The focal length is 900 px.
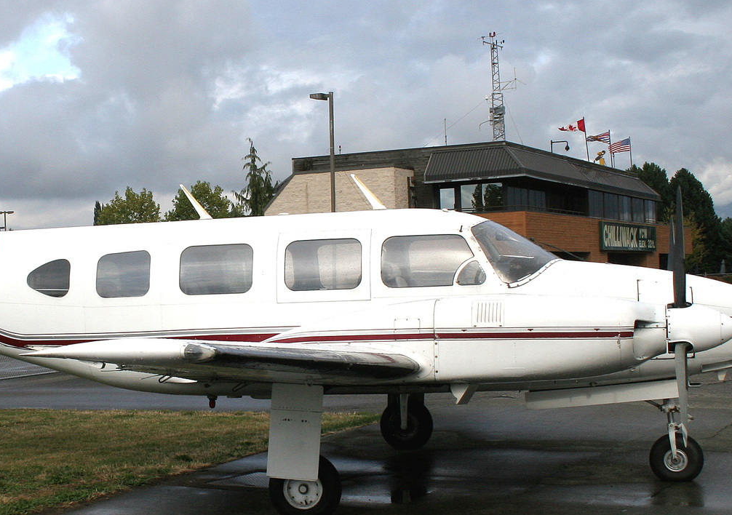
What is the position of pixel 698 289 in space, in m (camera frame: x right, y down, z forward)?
(3.26, 0.33, 9.54)

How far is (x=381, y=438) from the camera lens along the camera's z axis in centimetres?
1243

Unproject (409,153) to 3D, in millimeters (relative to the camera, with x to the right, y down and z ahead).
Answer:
(2226, -5627, 49890)

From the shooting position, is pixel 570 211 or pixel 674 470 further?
pixel 570 211

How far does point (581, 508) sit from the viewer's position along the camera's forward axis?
8240 mm

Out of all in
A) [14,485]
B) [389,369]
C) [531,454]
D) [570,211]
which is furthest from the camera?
[570,211]

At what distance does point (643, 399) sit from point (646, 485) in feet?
2.72

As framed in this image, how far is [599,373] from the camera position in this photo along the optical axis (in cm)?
810

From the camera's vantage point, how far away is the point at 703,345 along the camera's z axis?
8.37 m

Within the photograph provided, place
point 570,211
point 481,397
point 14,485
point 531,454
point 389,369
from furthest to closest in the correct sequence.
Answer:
point 570,211 > point 481,397 > point 531,454 > point 14,485 > point 389,369

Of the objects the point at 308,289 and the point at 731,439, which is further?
the point at 731,439

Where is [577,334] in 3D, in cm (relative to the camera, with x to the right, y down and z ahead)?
(174, 65, 787)

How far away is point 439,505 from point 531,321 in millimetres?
1966

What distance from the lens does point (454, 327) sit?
8.02 metres

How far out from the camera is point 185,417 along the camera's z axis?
47.6ft

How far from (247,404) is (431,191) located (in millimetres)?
33499

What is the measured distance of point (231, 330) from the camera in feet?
29.6

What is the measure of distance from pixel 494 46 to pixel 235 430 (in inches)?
2014

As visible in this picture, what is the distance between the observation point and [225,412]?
49.7 feet

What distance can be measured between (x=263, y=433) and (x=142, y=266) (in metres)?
4.22

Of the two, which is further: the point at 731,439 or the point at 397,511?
the point at 731,439

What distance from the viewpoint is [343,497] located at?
8.88 m

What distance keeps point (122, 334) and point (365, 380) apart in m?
2.91
